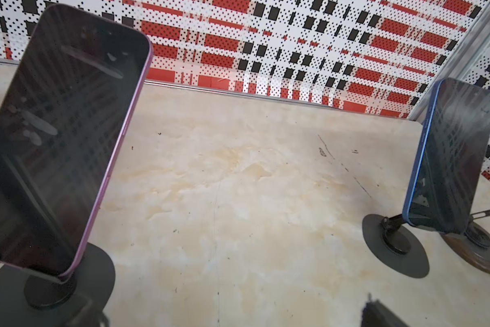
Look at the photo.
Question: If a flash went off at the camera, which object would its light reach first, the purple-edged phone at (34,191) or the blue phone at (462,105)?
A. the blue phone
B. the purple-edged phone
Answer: B.

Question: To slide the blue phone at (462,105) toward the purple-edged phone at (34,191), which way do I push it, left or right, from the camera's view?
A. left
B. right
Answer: A.

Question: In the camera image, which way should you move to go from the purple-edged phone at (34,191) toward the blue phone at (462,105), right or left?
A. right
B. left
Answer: A.

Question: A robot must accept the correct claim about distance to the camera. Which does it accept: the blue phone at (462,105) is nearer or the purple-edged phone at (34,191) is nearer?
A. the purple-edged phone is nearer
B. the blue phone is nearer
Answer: A.

